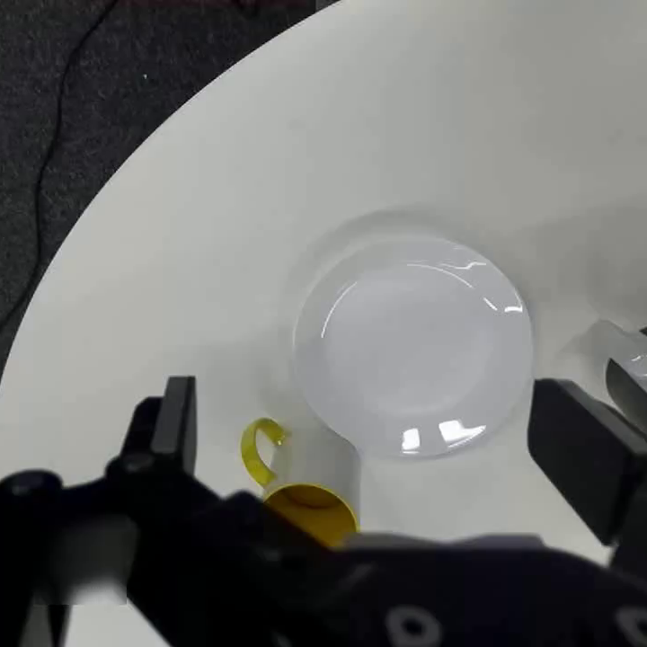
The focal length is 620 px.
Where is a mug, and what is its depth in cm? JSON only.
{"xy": [310, 501], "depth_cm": 56.9}
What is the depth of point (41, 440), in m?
0.619
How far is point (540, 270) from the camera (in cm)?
47.9
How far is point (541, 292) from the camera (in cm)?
48.4
